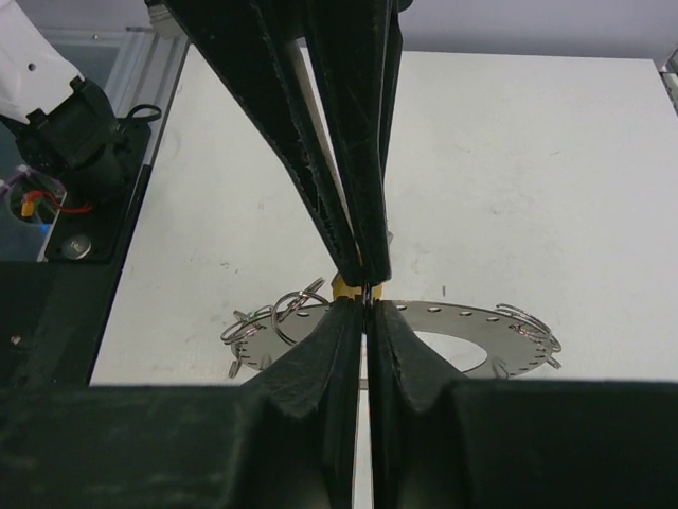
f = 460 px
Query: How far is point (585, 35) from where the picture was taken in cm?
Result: roughly 66.0cm
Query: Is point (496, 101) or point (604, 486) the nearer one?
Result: point (604, 486)
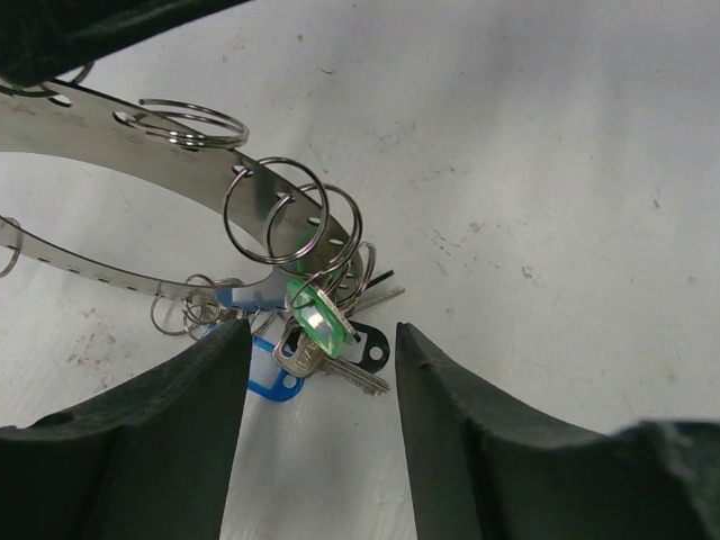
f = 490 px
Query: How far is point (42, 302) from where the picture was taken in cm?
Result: roughly 21.2cm
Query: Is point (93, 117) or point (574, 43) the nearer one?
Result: point (93, 117)
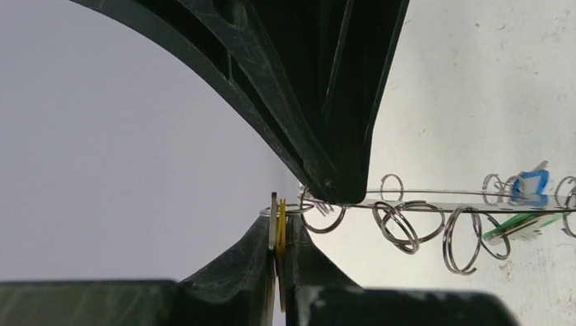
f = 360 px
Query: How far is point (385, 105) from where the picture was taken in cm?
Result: roughly 50.8cm
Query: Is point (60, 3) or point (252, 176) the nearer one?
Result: point (60, 3)
